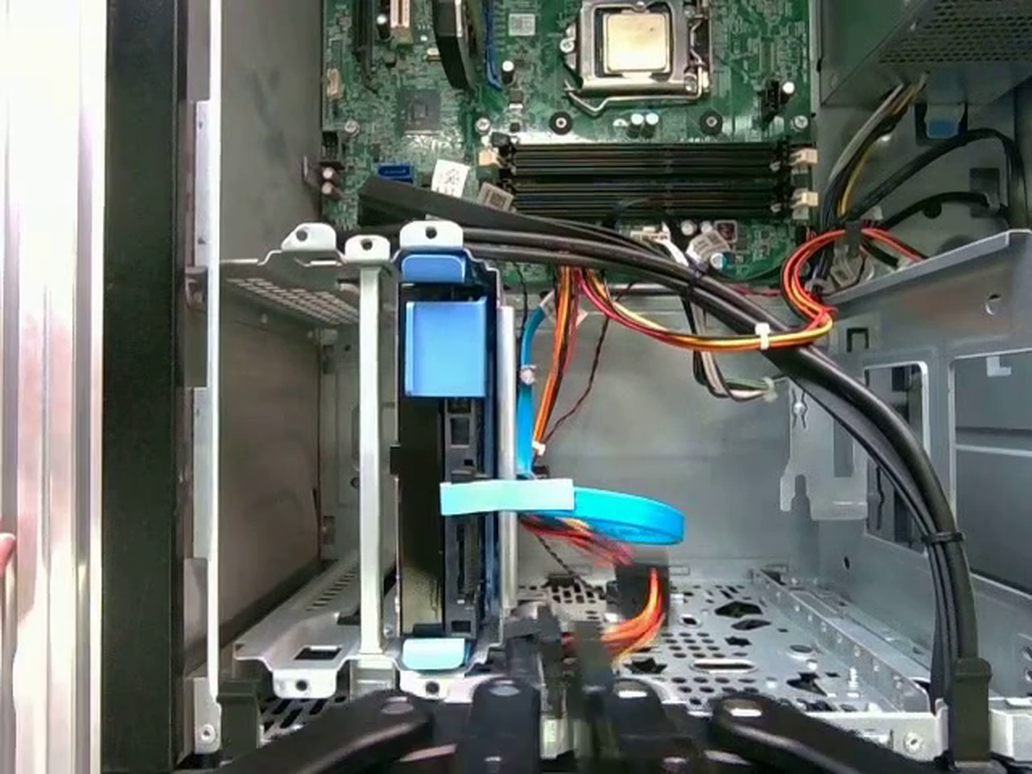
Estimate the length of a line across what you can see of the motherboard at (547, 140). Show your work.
True span ≈ 23.8 cm
Edge pixels: (324, 140), (808, 140)
Span in the image = 808 - 324 = 484 px
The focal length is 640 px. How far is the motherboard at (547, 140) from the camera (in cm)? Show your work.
Depth = focal length · true span / span in the image = 640 · 23.8 / 484 = 31.5 cm
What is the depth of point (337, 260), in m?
0.184
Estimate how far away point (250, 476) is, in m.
0.238
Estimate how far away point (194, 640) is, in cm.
16.5
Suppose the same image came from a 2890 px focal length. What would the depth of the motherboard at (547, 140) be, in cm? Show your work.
Depth = focal length · true span / span in the image = 2890 · 23.8 / 484 = 142.1 cm
